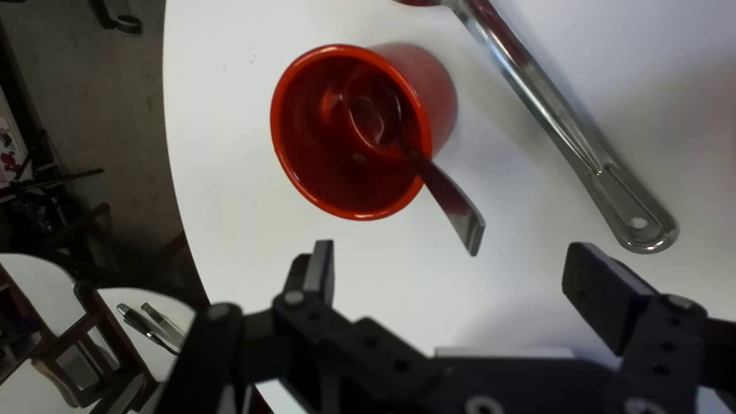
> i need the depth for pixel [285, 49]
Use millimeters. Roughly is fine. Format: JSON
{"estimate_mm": 299}
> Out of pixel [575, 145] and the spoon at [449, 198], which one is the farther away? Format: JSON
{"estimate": "pixel [575, 145]"}
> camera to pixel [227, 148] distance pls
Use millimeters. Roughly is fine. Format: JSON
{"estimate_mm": 363}
